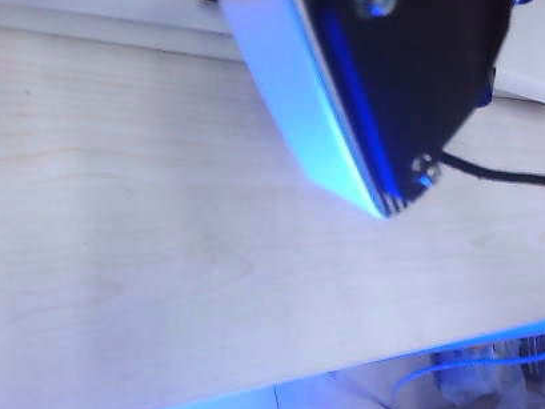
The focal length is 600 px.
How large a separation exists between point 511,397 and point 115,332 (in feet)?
4.157

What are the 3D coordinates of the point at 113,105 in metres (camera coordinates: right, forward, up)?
(-0.073, 0.276, 0.045)

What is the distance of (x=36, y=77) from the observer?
0.259 metres

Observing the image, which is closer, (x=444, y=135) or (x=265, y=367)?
(x=444, y=135)

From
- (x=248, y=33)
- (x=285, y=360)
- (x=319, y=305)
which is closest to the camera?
(x=248, y=33)

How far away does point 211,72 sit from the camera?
0.316 m

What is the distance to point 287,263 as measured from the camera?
0.999 ft

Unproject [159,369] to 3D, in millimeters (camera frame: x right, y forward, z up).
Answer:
(-47, 249, -68)

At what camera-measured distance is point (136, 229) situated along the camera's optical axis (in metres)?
0.263

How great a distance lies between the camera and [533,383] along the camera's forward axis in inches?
52.85

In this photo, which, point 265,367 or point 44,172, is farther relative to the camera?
point 265,367

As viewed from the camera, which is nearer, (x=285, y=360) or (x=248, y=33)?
(x=248, y=33)

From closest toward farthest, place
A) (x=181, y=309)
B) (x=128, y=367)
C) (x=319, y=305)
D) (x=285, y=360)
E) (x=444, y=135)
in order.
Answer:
(x=444, y=135) → (x=128, y=367) → (x=181, y=309) → (x=285, y=360) → (x=319, y=305)

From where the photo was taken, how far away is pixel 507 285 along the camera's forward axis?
1.315ft

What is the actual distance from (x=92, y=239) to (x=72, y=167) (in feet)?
0.106

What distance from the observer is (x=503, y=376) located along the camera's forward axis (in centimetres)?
130.1

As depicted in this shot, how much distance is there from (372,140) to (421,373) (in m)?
1.264

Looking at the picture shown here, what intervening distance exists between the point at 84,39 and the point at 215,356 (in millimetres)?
156

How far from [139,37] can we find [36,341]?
138 mm

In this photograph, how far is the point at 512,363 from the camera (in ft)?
4.176

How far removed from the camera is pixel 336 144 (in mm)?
117

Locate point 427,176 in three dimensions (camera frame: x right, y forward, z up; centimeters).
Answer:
(3.5, 13.8, 0.6)

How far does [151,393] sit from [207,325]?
3.8cm
